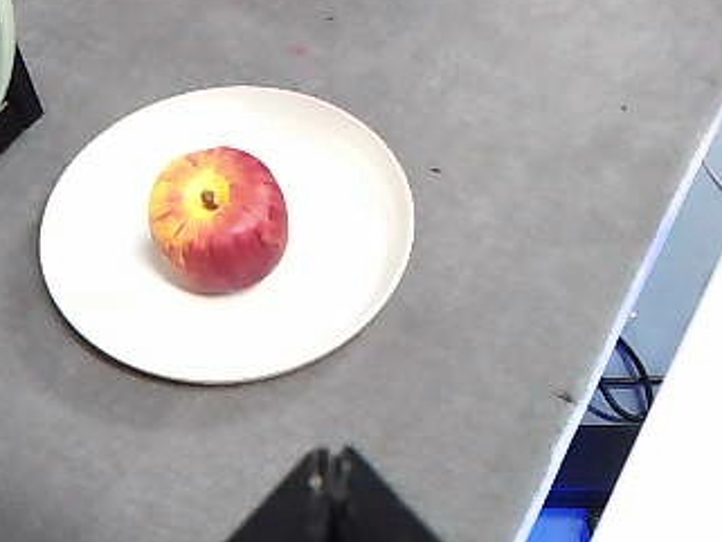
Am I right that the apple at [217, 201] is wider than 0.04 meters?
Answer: Yes.
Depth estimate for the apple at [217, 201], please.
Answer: About 19.8 inches.
